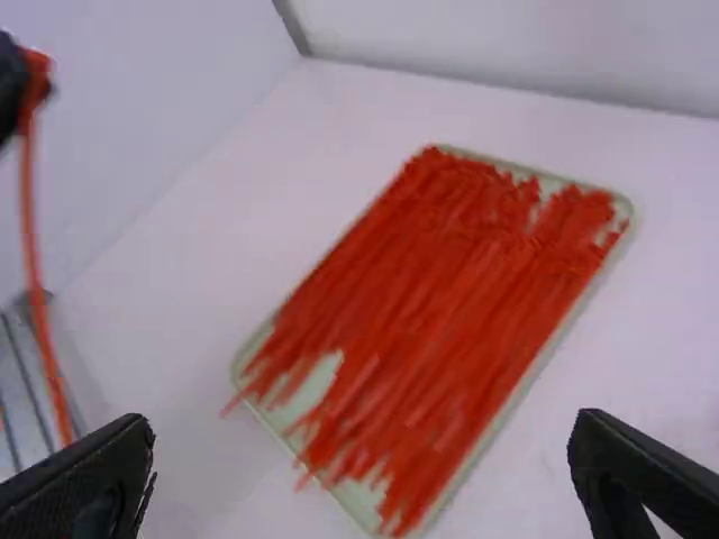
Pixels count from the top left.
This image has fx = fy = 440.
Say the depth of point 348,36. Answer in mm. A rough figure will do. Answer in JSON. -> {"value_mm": 747}
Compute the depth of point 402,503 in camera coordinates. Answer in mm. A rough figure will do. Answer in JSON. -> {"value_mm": 341}
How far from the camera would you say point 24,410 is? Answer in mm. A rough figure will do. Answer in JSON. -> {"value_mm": 527}
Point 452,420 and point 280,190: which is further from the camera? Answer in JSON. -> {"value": "point 280,190"}
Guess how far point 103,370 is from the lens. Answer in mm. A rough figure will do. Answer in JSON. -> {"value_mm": 565}
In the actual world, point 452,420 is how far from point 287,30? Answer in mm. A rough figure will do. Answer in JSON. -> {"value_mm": 751}
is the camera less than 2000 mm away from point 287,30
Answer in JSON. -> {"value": true}
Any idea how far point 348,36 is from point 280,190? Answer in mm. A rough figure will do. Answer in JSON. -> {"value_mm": 322}
